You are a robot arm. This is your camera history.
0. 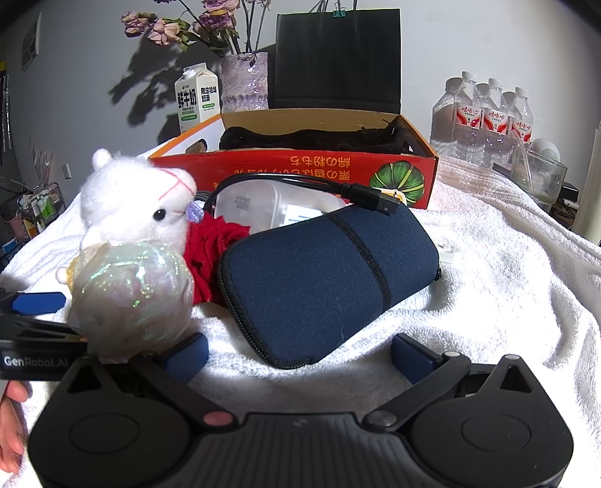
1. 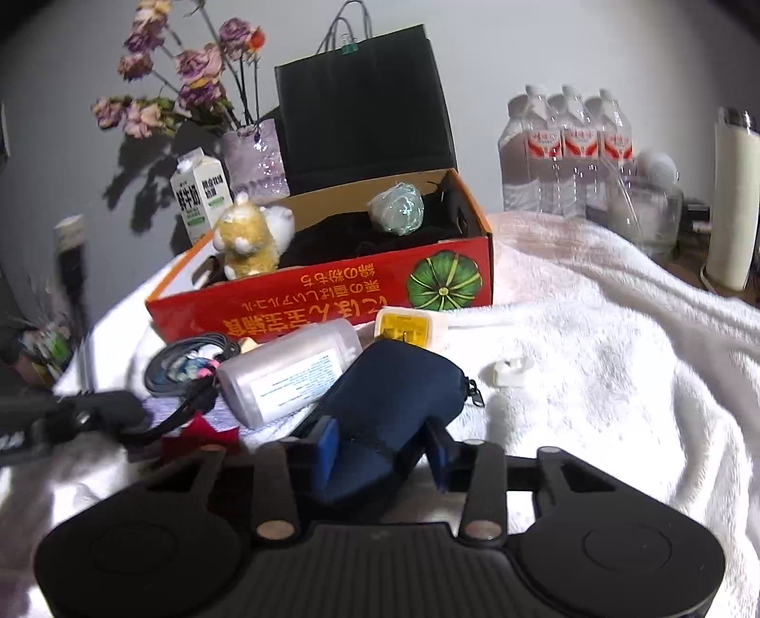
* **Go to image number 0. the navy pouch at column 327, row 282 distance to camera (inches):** 5.1
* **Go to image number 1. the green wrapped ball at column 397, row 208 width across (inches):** 2.4
